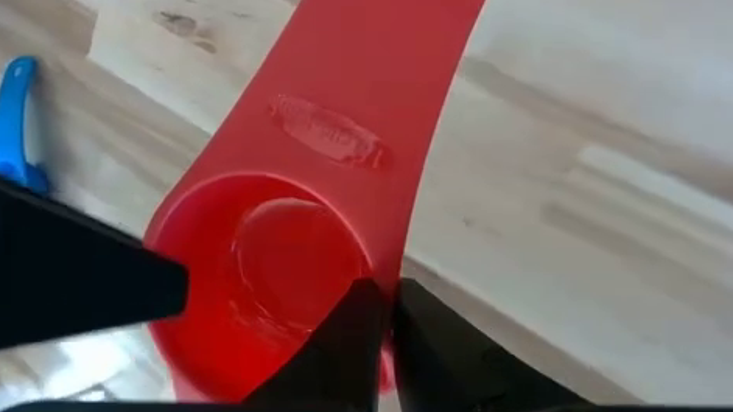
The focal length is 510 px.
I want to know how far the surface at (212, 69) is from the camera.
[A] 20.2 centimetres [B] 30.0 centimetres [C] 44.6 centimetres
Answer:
B
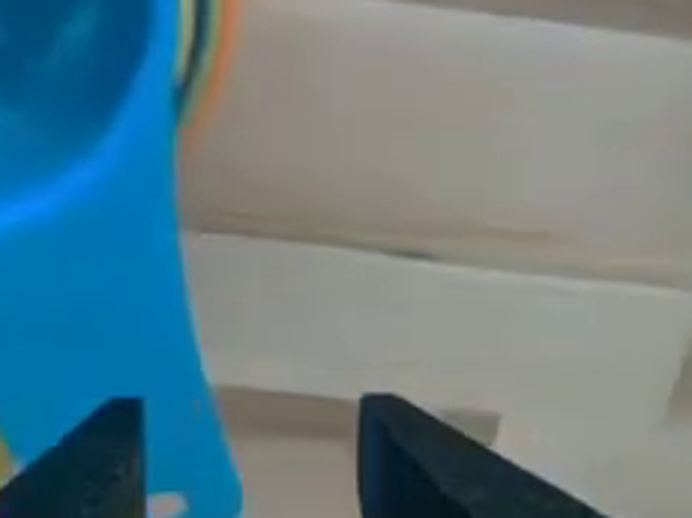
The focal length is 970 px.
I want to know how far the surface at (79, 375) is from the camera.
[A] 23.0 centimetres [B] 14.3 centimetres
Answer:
B
